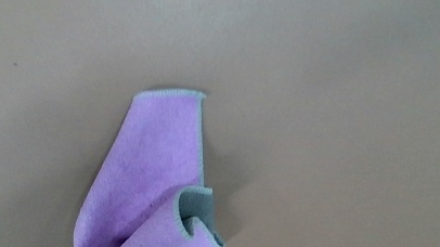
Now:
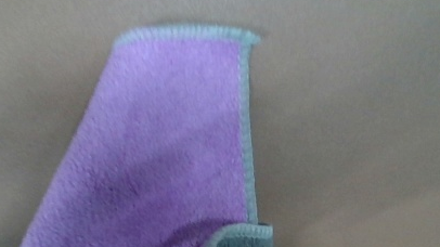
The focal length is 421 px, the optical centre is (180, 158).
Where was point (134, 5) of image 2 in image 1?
[144, 79]
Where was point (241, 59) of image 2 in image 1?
[196, 105]
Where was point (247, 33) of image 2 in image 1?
[200, 92]
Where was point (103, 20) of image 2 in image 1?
[128, 86]
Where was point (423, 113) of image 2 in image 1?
[292, 132]
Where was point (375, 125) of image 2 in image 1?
[267, 138]
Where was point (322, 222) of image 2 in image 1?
[242, 190]
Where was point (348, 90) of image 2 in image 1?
[252, 121]
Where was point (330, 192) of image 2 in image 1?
[245, 173]
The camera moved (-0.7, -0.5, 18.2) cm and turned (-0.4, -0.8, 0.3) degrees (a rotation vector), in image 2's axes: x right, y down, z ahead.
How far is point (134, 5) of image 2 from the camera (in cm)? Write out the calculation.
Same point in image 1: (144, 79)
Lens distortion: small
Corrected for the turn = (144, 79) rotated by (0.4, 0.8, -0.3) degrees = (149, 76)
Shift in y = 76 − 5 = 71 px
Pixels from centre = 76 − 158 = -82 px
Depth = (focal length × move down − pixels from centre × move ahead) ÷ shift = (421 × (-0.5) − (-82) × 18.2) ÷ 71 = (-210.5 − (-1492.4)) ÷ 71 = 1281.9 ÷ 71 = 18.1 cm
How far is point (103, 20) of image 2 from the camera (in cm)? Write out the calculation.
Same point in image 1: (128, 86)
Lens distortion: small
Corrected for the turn = (128, 86) rotated by (0.4, 0.8, -0.3) degrees = (134, 83)
Shift in y = 83 − 20 = 63 px
Pixels from centre = 83 − 158 = -75 px
Depth = (focal length × move down − pixels from centre × move ahead) ÷ shift = (421 × (-0.5) − (-75) × 18.2) ÷ 63 = (-210.5 − (-1365)) ÷ 63 = 1154.5 ÷ 63 = 18.3 cm
